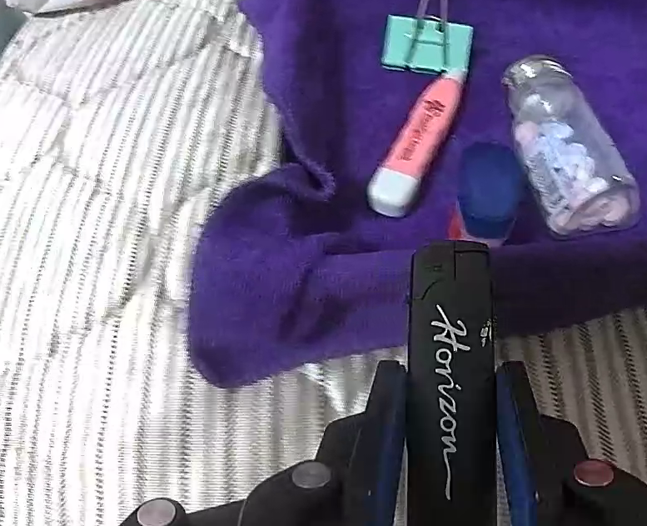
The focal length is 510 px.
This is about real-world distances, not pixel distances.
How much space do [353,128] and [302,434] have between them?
0.13m

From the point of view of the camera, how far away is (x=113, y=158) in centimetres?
23.2

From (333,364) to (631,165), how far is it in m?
0.16

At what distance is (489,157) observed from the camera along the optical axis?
16.6 centimetres

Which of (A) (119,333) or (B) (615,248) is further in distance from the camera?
(A) (119,333)

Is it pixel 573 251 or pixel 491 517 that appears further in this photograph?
pixel 573 251

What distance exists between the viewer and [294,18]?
0.728 ft

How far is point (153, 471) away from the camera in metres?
0.16

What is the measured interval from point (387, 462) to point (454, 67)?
202mm

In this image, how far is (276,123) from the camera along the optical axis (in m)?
0.23

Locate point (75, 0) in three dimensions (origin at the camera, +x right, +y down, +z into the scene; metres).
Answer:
(-0.186, -0.175, 0.295)

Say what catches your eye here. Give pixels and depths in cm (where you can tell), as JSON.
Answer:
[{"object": "clear bottle", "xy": [570, 152]}, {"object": "black lighter", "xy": [451, 402], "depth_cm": 11.3}, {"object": "pink pen", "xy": [420, 143], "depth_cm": 20.0}, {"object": "purple towel", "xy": [624, 252], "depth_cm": 14.5}, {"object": "blue cap", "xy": [489, 189], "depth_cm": 15.8}, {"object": "green clip", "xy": [429, 43], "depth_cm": 23.3}]

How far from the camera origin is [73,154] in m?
0.24

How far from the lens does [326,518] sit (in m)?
0.08

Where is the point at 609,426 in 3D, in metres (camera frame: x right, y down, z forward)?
(0.096, 0.059, 0.151)

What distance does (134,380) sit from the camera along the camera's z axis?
0.574 feet

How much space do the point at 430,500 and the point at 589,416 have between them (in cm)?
8.3

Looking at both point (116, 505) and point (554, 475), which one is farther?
point (116, 505)
